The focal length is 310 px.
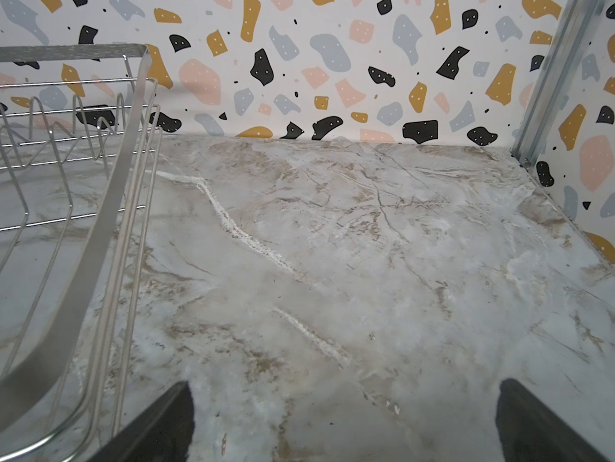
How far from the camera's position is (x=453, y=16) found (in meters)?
0.38

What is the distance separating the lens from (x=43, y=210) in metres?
0.34

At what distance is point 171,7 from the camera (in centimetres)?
41.5

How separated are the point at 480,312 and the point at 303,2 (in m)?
0.40

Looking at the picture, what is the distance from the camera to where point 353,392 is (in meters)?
0.19

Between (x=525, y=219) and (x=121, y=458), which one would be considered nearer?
(x=121, y=458)

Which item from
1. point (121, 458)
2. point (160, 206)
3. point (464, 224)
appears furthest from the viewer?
point (160, 206)

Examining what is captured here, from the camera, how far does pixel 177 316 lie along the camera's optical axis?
0.24 m

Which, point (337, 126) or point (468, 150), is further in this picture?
point (337, 126)

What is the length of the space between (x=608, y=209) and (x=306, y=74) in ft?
1.37

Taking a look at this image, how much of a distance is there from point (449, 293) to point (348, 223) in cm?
11.4

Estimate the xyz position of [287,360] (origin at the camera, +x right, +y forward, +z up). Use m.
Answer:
(-0.012, 0.211, -0.079)

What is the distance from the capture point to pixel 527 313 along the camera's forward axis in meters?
0.23

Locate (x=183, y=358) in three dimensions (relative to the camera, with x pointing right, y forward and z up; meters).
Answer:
(-0.078, 0.216, -0.077)

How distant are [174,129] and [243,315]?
15.00 inches

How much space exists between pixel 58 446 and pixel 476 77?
54.0 centimetres

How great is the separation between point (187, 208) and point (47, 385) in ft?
0.81

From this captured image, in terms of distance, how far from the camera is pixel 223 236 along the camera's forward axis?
0.30m

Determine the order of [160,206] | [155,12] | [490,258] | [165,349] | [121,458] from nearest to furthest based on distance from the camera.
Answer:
[121,458]
[165,349]
[490,258]
[160,206]
[155,12]

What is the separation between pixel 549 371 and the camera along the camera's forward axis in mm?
192

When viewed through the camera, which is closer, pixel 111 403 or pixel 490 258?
pixel 111 403

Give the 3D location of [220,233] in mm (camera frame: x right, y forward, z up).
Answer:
(-79, 306, -1)

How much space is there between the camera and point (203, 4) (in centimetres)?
41.0
